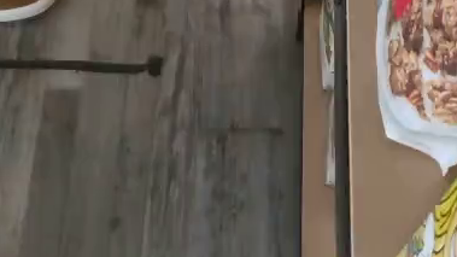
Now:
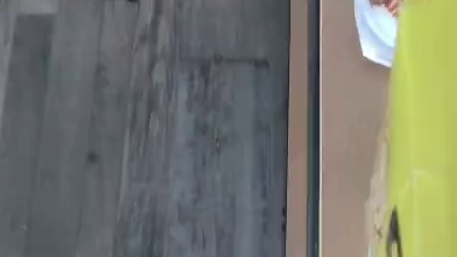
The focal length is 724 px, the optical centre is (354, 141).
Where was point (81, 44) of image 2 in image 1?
[106, 116]
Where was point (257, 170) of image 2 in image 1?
[272, 235]
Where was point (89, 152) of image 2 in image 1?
[112, 219]
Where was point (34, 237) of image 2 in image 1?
out of view
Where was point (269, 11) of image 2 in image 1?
[282, 83]
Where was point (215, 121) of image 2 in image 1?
[231, 188]
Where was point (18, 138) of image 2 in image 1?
[45, 206]
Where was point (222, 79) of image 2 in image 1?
[238, 147]
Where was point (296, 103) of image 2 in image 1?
[309, 170]
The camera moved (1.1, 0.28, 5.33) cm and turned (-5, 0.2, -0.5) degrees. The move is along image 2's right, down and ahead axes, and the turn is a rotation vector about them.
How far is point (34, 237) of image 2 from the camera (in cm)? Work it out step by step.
Same point in image 1: out of view, so can't triangulate
Depth by eye ~ 97.6 cm
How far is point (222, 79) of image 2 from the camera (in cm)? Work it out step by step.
Same point in image 1: (238, 147)
Lens distortion: small
With the camera's turn undone = (238, 147) rotated by (5, -0.2, 0.5) degrees = (235, 83)
Shift in x = 235 - 222 = 13 px
Pixels from centre = 235 - 354 = -119 px
Depth = (focal length * move right - pixels from centre * move ahead) / shift = (724 * 1.1 - (-119) * 5.33) / 13 = (796.4 - (-634.27)) / 13 = 1430.67 / 13 = 110.1 cm
